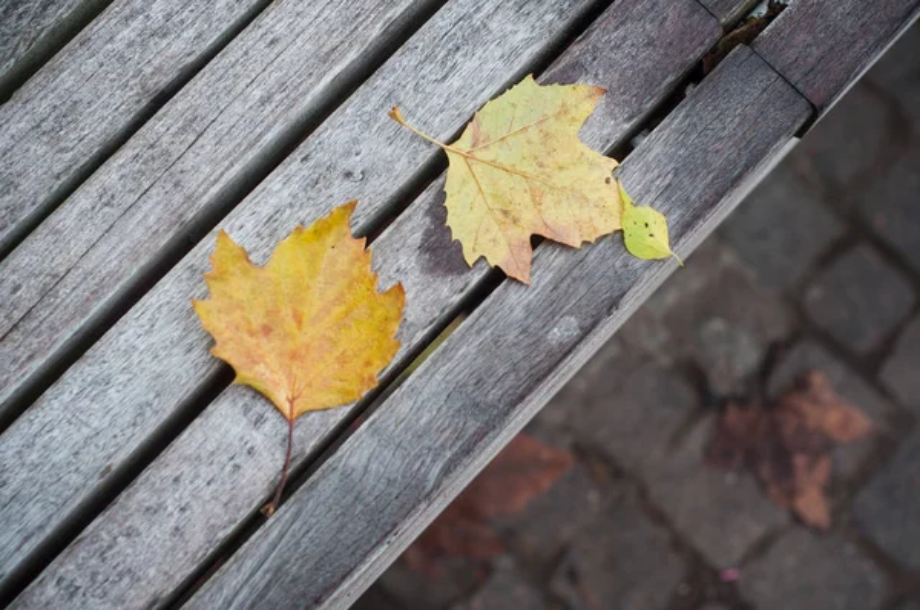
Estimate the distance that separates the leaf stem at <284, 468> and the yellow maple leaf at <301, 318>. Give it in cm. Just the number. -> 7.9
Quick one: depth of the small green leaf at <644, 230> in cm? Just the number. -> 63.2
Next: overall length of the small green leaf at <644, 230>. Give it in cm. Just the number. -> 5.5
